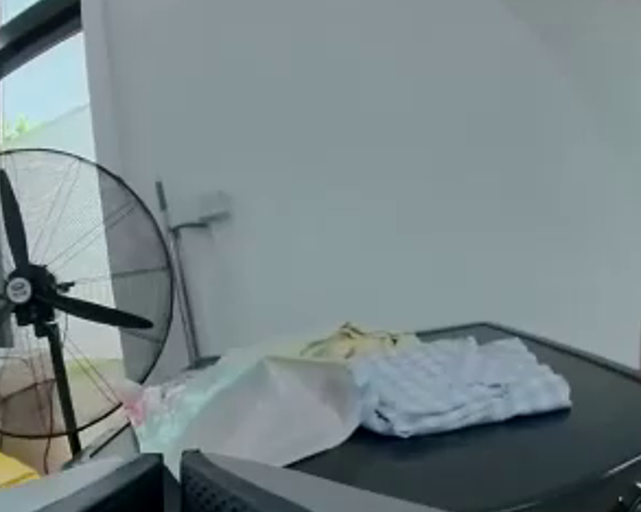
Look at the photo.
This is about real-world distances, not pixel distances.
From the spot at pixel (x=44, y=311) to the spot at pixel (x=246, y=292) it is 54.6 centimetres.
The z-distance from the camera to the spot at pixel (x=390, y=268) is 92.8 centimetres.
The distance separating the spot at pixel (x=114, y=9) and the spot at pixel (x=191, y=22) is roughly 33.8 centimetres.
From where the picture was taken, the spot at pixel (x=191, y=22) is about 92.4 centimetres away.
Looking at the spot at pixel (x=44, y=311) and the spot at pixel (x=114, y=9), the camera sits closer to the spot at pixel (x=44, y=311).
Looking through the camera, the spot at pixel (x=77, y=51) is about 122.4 centimetres away.
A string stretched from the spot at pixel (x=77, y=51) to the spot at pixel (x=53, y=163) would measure 107.8 centimetres.
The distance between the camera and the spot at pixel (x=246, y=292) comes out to 90.5 centimetres.
